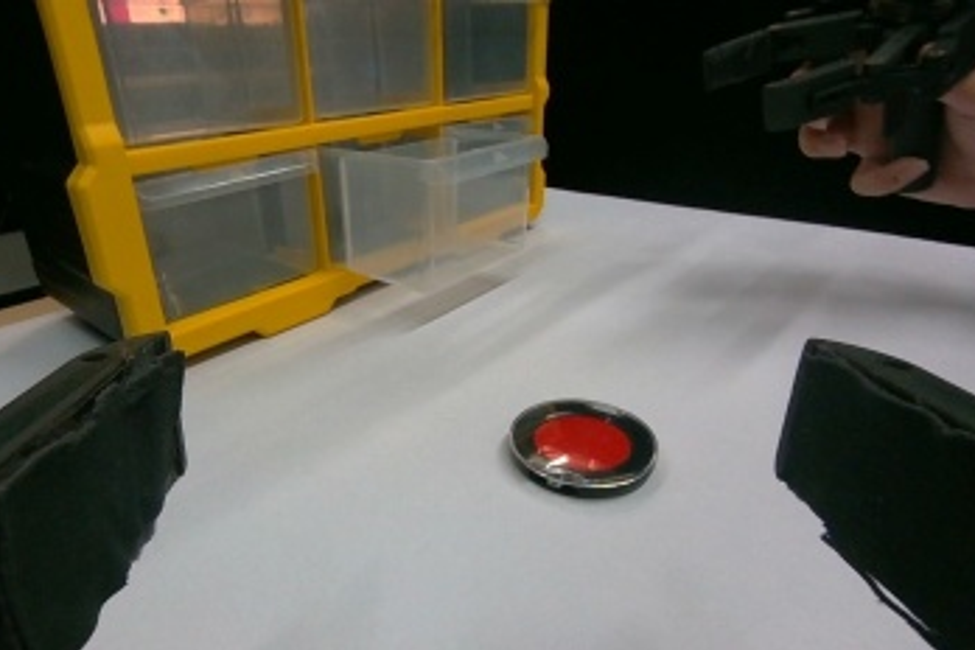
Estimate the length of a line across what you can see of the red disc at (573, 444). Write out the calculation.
True span ≈ 4.0 cm
Opposite edges: (536, 444), (631, 444)
Apparent span = 631 - 536 = 95 px
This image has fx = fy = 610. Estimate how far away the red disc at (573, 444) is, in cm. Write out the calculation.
Distance from the camera = focal length · true span / apparent span = 610 · 4.0 / 95 = 25.7 cm
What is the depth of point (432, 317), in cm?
39.9
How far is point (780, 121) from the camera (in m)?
0.30
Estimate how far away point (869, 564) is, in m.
0.08
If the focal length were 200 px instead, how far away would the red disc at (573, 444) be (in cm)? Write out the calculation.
Distance from the camera = focal length · true span / apparent span = 200 · 4.0 / 95 = 8.4 cm
